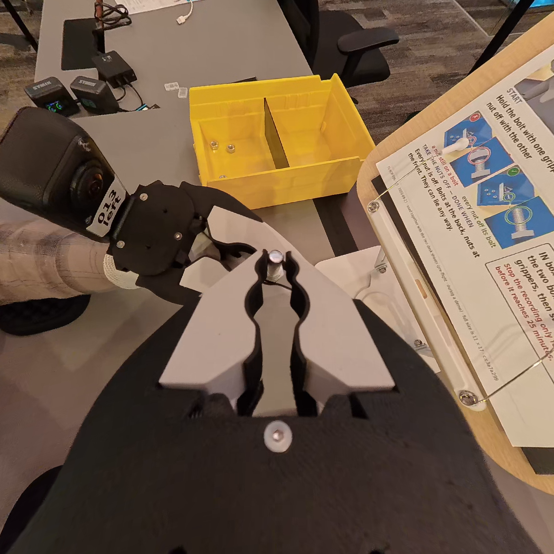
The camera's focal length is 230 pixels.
Q1. Compare the depth of the divided yellow bin at pixel x=278, y=187 and the bolt at pixel x=275, y=257. Which is farther?
A. the bolt B. the divided yellow bin
A1. B. the divided yellow bin

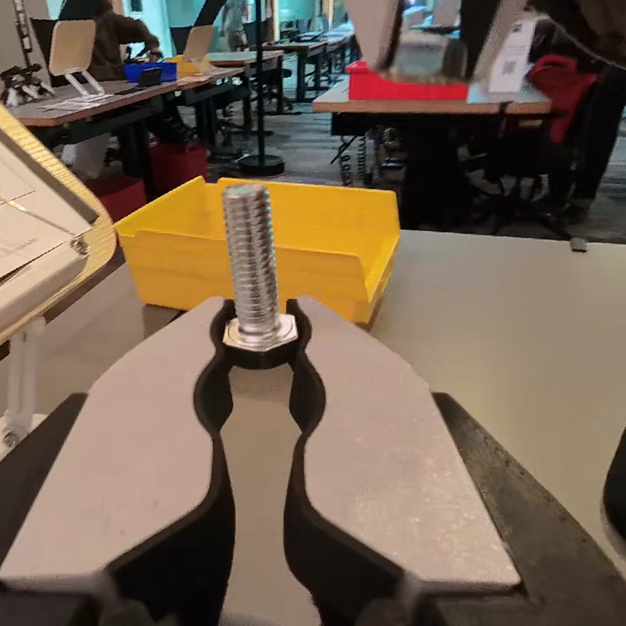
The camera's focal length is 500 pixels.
Q2. Compare the depth of the pale grey tabletop at pixel x=532, y=332 and the bolt at pixel x=247, y=262. Which is farther?
A. the pale grey tabletop B. the bolt
A2. A. the pale grey tabletop

